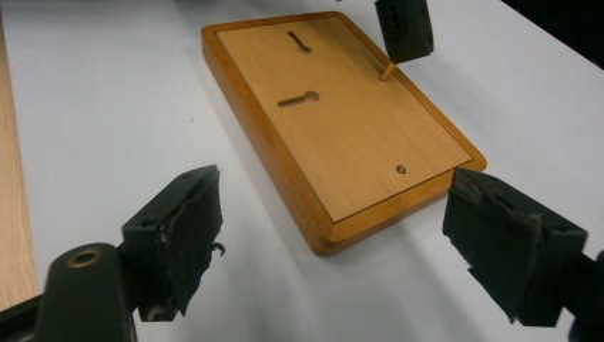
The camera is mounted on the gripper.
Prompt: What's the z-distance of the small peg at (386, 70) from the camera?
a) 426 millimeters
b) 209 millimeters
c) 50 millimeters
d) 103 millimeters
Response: b)

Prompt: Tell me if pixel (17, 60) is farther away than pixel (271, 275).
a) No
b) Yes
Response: b)

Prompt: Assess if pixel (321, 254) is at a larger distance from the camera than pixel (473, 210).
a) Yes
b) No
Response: a)

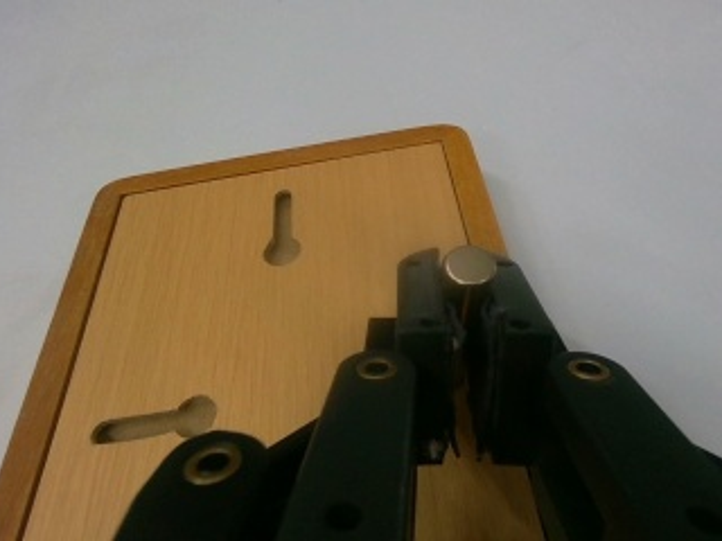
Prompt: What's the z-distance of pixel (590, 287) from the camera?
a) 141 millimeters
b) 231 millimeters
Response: a)

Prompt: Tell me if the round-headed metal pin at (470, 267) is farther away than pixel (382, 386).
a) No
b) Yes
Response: b)

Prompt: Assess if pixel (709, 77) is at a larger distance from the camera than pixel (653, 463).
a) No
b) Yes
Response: b)

